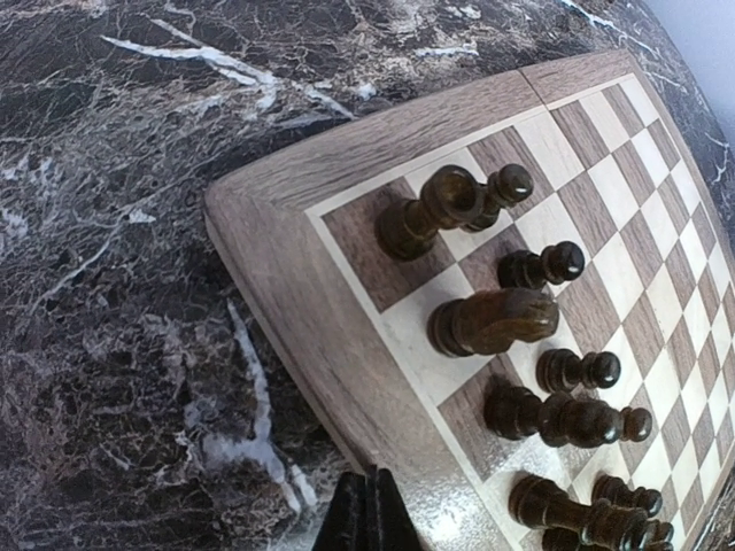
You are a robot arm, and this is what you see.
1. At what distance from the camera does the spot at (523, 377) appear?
11.4 cm
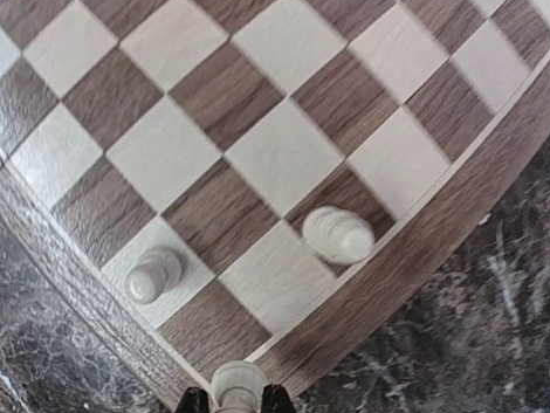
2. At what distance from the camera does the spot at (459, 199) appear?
14.5 cm
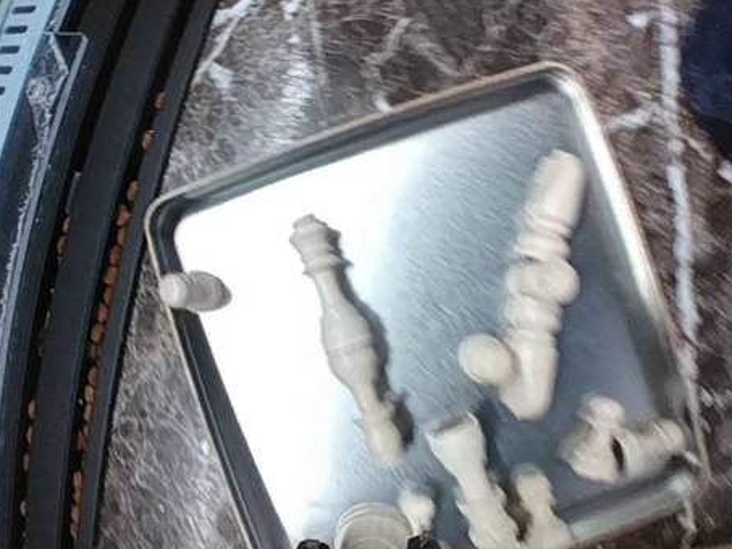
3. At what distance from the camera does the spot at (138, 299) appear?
20.4 cm
